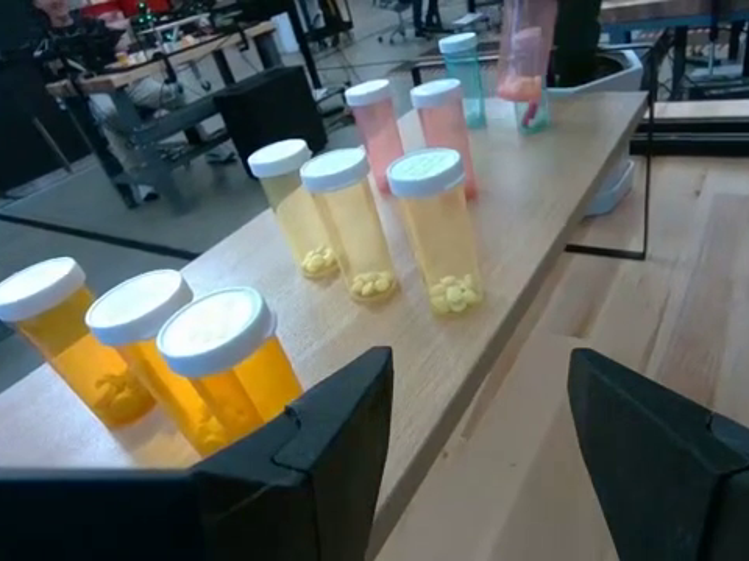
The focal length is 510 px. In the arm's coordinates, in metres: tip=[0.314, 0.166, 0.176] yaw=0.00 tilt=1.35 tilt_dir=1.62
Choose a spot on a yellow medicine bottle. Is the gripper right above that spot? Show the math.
Yellow medicine bottle: at (41, 298)
Where the gripper would land: below the image
Gap right in the image ≈ -0.137 m
Gap up in the image ≈ 0.047 m
Image right, in the arm's axes = (cos(yaw), sin(yaw)) = (cos(0.00), sin(0.00)) = (1.000, 0.000)
Image up, in the arm's axes = (-sin(yaw), cos(yaw)) = (0.000, 1.000)
Move = gap right × image right + gap up × image up = -0.137 × (1.000, 0.000) + 0.047 × (0.000, 1.000) = (-0.137, 0.047) m
Target = tip + move = (0.314, 0.166) + (-0.137, 0.047) = (0.177, 0.213) m
Length of the move = √((-0.137)² + 0.047²) = 0.145 m
Lined up (within 0.02 m)? 0.145 ≥ 0.02, so no
